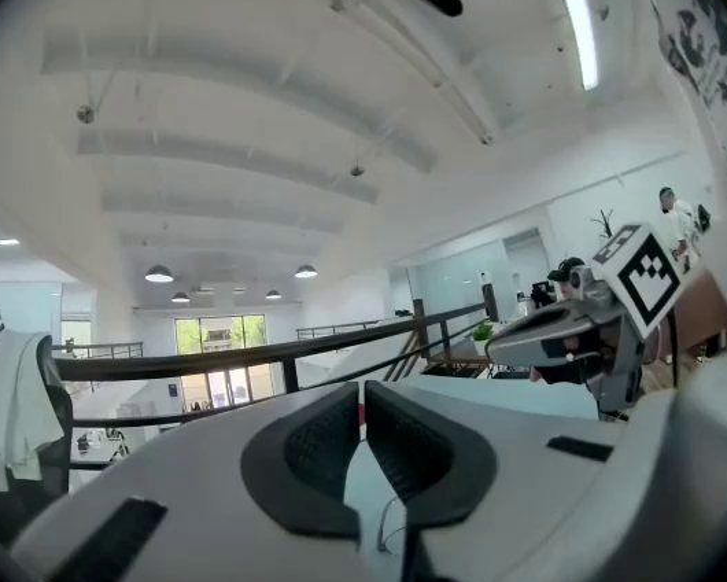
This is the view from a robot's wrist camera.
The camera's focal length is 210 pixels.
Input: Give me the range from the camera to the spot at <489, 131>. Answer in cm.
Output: 247.3 cm.
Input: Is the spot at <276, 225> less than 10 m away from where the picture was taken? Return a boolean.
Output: True
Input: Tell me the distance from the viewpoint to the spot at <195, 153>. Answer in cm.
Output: 226.7 cm.
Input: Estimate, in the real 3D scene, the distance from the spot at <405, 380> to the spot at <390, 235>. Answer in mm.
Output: 4041 mm.
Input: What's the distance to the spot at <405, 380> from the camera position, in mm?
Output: 978 mm.
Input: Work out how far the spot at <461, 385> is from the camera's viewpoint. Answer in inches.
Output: 30.7 in.
